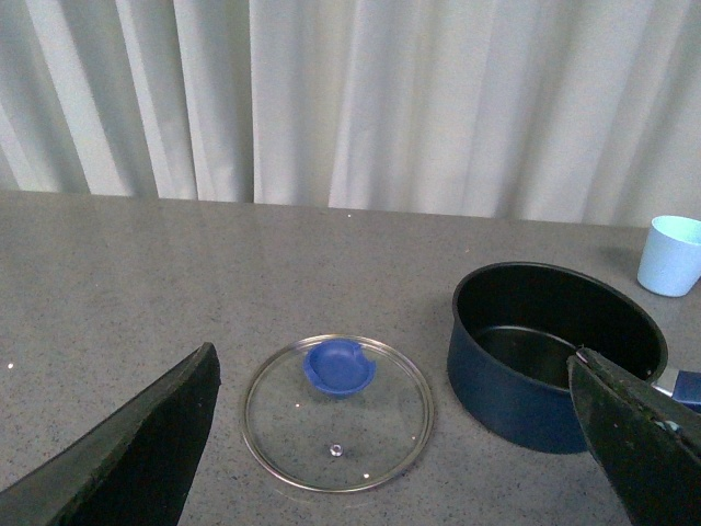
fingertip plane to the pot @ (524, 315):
30.1 cm
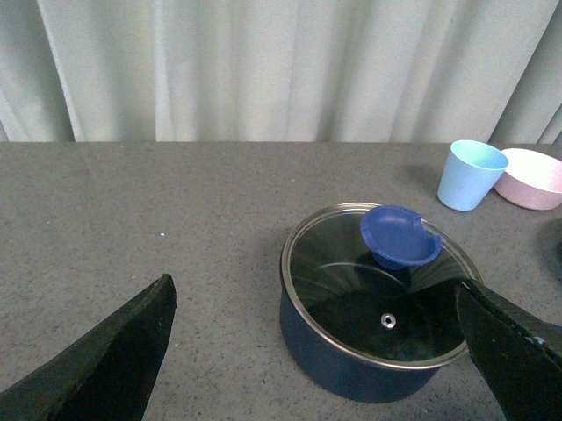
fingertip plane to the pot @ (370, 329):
16.1 cm
